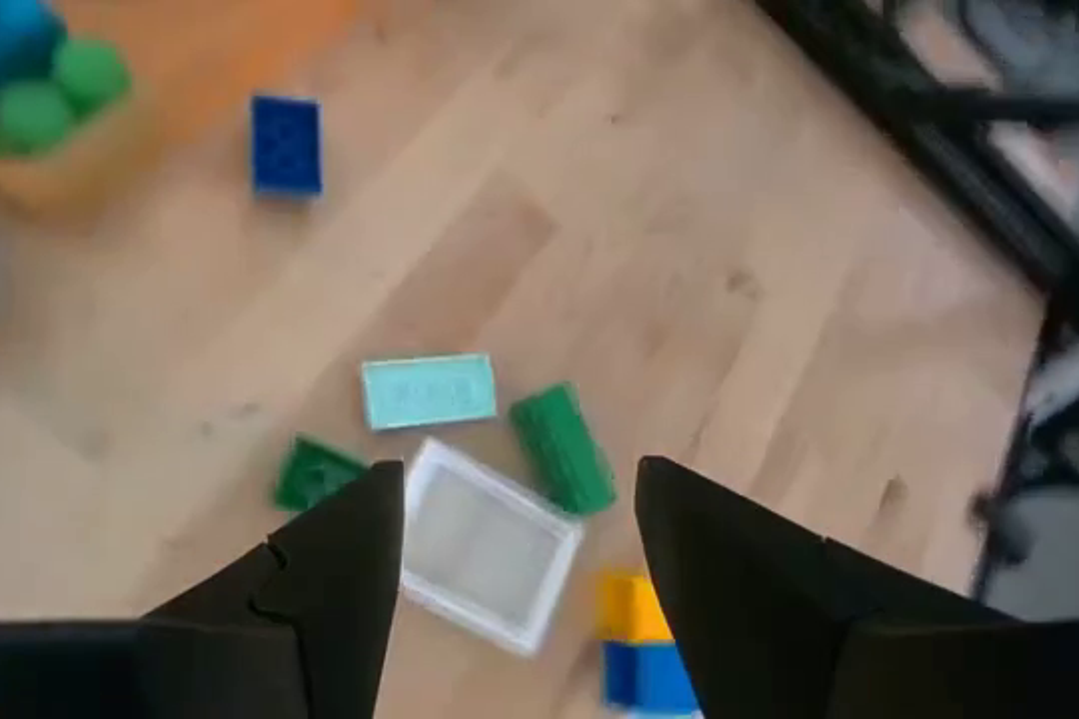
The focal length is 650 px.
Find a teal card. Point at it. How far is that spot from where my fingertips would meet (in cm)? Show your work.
Where the fingertips would meet: pixel (516, 479), depth ≈ 11.0 cm
Teal card: pixel (426, 392), depth ≈ 31.2 cm
Forward = object depth − fingertip depth = 31.2 − 11.0 = 20.2 cm
Right of the fingertips ≈ -2.5 cm
Down from the fingertips ≈ -0.7 cm
Distance = √(forward² + right² + down²) = √(20.2² + (-2.5)² + (-0.7)²) = 20.4 cm
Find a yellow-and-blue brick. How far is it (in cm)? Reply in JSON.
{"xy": [642, 644], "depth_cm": 30.0}
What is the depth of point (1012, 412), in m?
0.487
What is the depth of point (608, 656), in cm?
32.1
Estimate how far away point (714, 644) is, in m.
0.080
